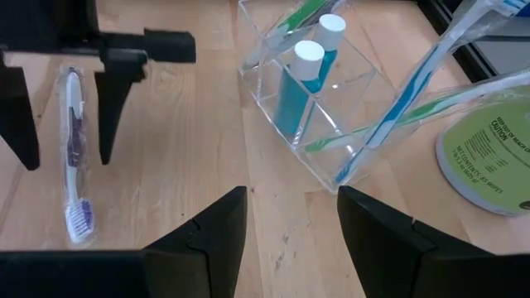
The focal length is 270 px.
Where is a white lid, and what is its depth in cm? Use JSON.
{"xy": [332, 23], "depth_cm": 21.1}
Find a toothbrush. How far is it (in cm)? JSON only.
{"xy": [416, 81], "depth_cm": 15.8}
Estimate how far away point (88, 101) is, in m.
0.262
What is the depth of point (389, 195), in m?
0.246
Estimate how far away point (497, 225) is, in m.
0.242
